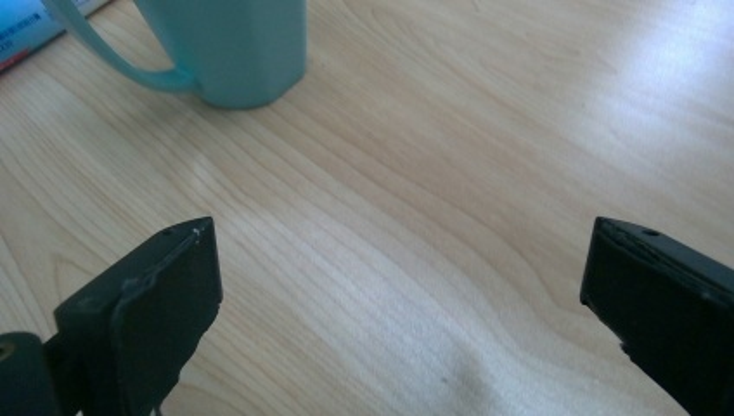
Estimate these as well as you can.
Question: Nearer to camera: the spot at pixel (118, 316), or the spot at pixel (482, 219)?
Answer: the spot at pixel (118, 316)

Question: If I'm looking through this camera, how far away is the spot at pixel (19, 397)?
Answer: around 0.046 m

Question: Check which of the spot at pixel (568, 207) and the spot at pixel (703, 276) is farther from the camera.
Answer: the spot at pixel (568, 207)

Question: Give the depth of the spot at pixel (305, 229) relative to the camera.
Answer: around 0.172 m

